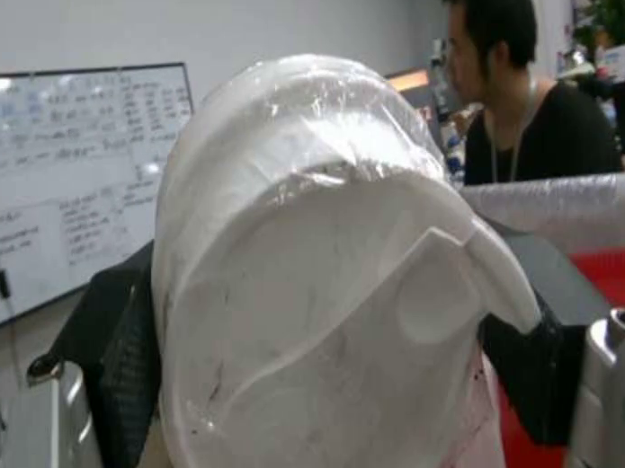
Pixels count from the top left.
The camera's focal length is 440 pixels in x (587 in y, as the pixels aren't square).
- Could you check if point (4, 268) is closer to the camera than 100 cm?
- No
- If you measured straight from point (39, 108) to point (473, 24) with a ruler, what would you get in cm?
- 204 cm
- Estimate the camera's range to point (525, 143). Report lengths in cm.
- 105 cm
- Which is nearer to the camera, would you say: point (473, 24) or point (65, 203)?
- Point (473, 24)
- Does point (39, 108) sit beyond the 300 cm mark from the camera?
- No
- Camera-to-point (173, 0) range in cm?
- 290 cm
